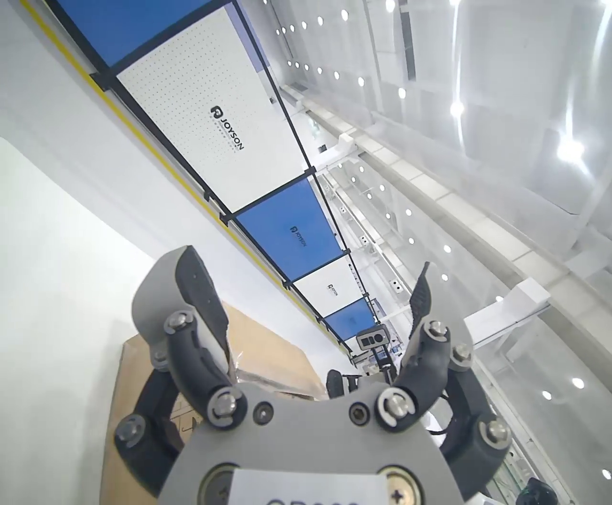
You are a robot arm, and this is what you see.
Query: What is the depth value of point (x=424, y=34)? No need to be exact.
Result: 422 cm.
Query: What's the depth to the box at (x=272, y=355)? No need to be exact.
Result: 38 cm.
Query: Find the distance between point (x=264, y=162) and the camera. No need to be exact.
Result: 230 cm.
Query: Which has the lower depth value, point (x=289, y=183) or point (x=543, y=357)?
Result: Point (x=289, y=183).
